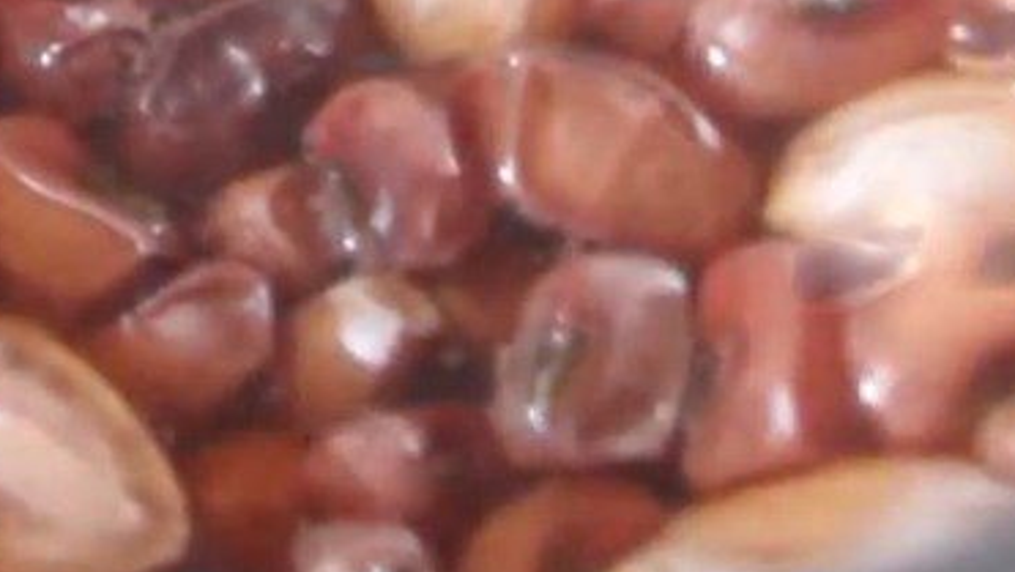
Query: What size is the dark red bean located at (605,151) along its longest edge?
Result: about 1.1 cm
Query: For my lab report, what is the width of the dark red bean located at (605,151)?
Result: about 0.6 cm
